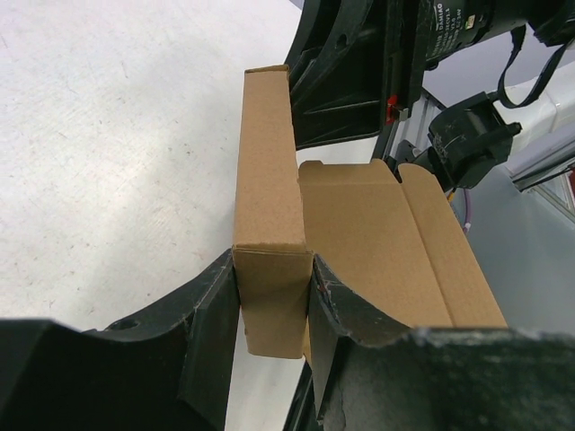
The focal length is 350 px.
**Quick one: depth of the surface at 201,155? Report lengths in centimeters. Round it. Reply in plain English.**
The surface at 201,155 lies at roughly 36 centimeters from the camera.

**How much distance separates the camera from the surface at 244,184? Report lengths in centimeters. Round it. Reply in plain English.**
From the viewpoint of this photo, the surface at 244,184 is 13 centimeters away.

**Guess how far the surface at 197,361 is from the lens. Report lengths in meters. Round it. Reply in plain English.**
Relative to the camera, the surface at 197,361 sits at a depth of 0.07 meters.

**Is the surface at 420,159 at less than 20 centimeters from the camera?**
No

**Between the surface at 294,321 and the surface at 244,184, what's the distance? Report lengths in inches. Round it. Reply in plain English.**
The segment joining the surface at 294,321 and the surface at 244,184 has a length of 2 inches.

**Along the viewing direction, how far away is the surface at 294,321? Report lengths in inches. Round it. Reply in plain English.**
From the viewpoint of this photo, the surface at 294,321 is 5 inches away.

